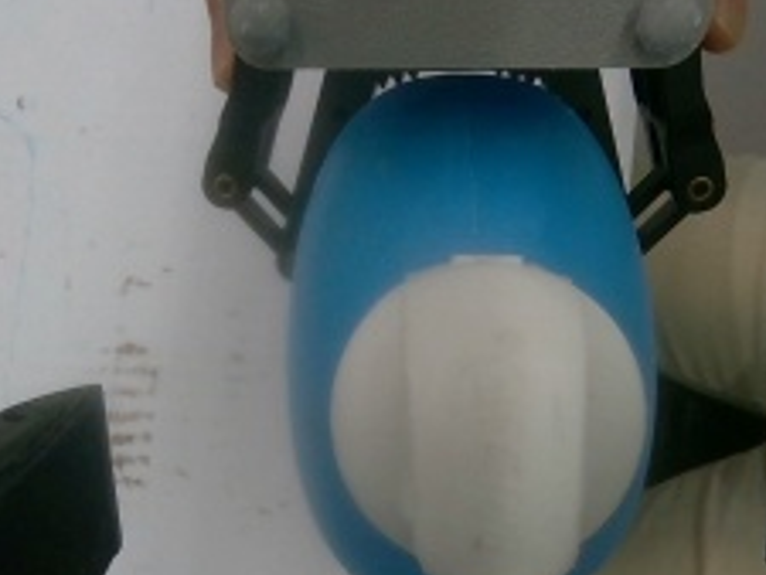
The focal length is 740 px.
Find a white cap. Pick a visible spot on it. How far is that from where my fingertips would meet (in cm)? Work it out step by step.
Where the fingertips would meet: pixel (431, 417), depth ≈ 11.4 cm
White cap: pixel (491, 399), depth ≈ 7.7 cm
Ahead = object depth - fingertip depth = 7.7 - 11.4 = -3.7 cm
Right of the fingertips ≈ 0.3 cm
Down from the fingertips ≈ -0.4 cm
Distance = √(ahead² + right² + down²) = √((-3.7)² + 0.3² + (-0.4)²) = 3.7 cm
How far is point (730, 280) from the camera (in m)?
0.483
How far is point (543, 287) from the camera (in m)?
0.081
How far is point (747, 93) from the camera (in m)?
1.034
